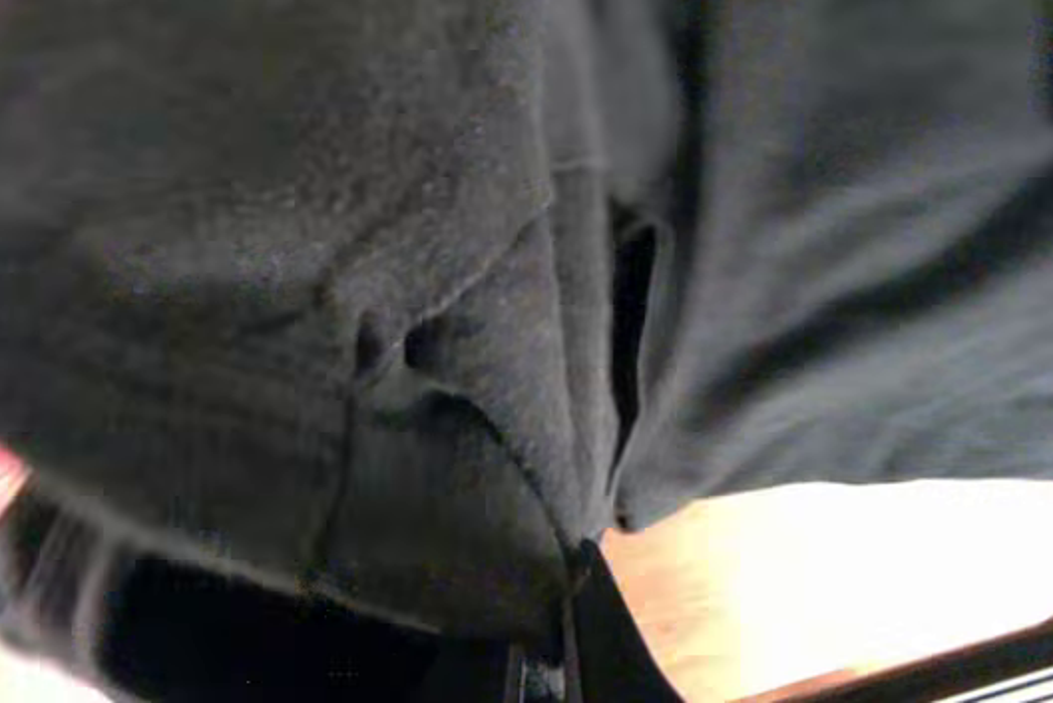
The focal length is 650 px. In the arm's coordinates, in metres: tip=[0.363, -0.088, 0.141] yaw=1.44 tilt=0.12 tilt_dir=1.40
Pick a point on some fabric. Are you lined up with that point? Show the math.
Fabric: at (307, 235)
Going straight down, the gripper lands at: (498, 256)
Offset right in the picture ≈ -0.051 m
Offset up in the picture ≈ 0.025 m
Picture right, in the arm's axes = (cos(yaw), sin(yaw)) = (cos(1.44), sin(1.44)) = (0.130, 0.991)
Picture up, in the arm's axes = (-sin(yaw), cos(yaw)) = (-0.991, 0.130)
Move = offset right × picture right + offset up × picture up = -0.051 × (0.130, 0.991) + 0.025 × (-0.991, 0.130) = (-0.031, -0.047) m
Target = tip + move = (0.363, -0.088) + (-0.031, -0.047) = (0.332, -0.135) m
Length of the move = √((-0.031)² + (-0.047)²) = 0.056 m
Lined up (within 0.02 m)? 0.056 ≥ 0.02, so no
